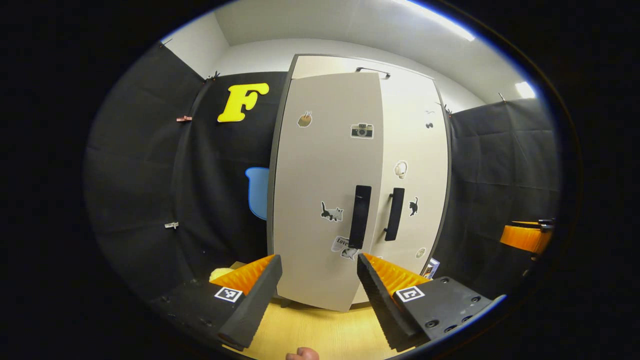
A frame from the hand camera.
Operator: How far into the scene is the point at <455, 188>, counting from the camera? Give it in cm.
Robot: Its depth is about 57.5 cm.
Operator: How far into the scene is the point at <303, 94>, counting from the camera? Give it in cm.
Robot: Its depth is about 36.1 cm.
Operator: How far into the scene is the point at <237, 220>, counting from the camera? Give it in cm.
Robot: Its depth is about 78.8 cm.
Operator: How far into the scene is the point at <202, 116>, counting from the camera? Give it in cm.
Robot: Its depth is about 70.1 cm.
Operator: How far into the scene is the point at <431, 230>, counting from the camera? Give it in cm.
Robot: Its depth is about 34.4 cm.
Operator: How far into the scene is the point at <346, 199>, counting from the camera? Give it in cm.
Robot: Its depth is about 31.9 cm.
